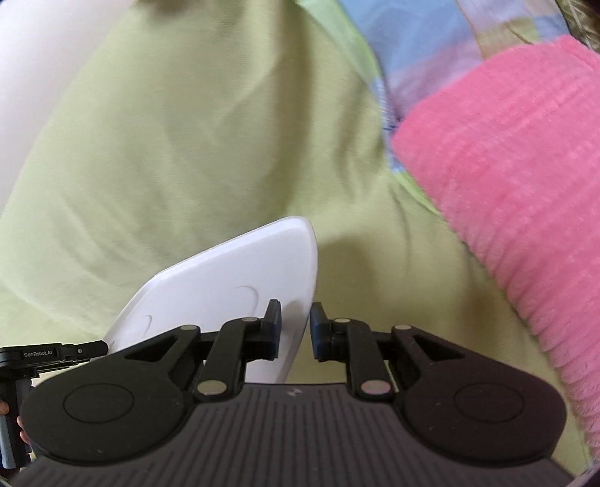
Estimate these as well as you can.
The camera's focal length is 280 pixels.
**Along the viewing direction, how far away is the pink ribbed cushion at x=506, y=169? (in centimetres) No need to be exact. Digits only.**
18

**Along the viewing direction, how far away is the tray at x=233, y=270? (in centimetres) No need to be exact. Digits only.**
21

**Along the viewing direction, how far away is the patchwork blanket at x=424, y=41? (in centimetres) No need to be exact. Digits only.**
23

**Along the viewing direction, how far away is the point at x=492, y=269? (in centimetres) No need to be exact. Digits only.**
21

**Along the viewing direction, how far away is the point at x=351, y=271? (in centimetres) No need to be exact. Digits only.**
34

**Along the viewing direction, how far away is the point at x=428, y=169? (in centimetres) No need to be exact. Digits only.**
27

